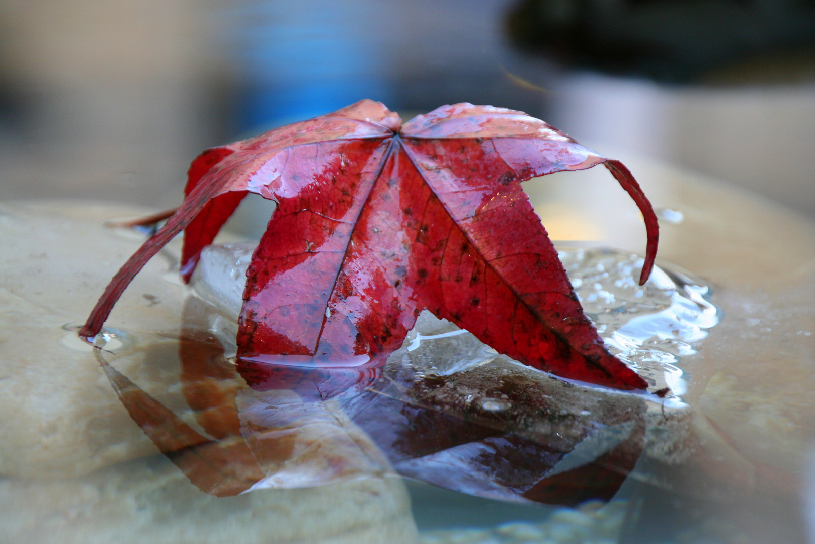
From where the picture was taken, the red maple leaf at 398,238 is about 143 mm away.
